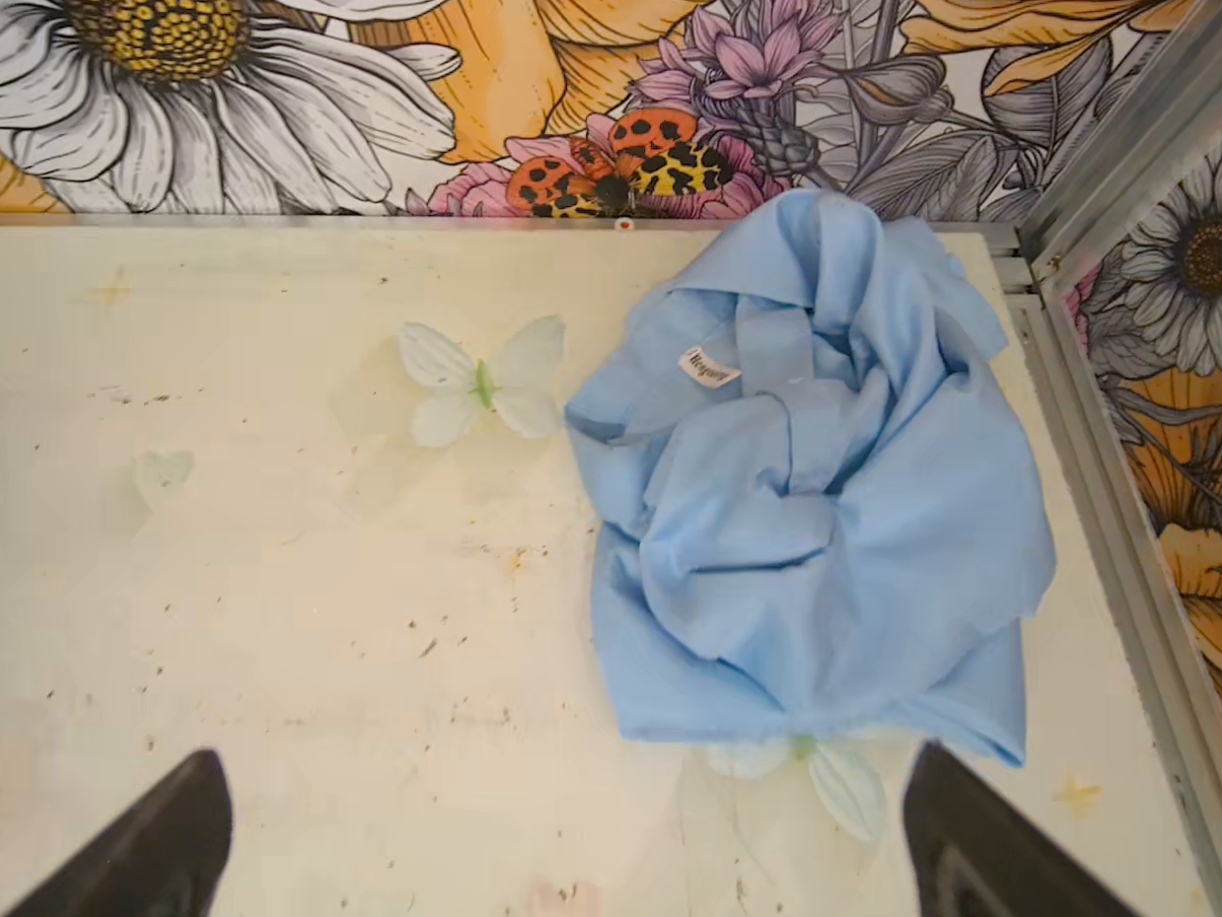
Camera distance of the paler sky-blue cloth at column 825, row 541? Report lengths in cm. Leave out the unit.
28.1
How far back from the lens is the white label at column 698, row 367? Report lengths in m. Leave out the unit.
0.365
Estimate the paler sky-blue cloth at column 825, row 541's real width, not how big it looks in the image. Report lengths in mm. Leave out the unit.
213
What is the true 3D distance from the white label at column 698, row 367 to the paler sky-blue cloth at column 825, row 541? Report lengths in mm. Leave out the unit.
115
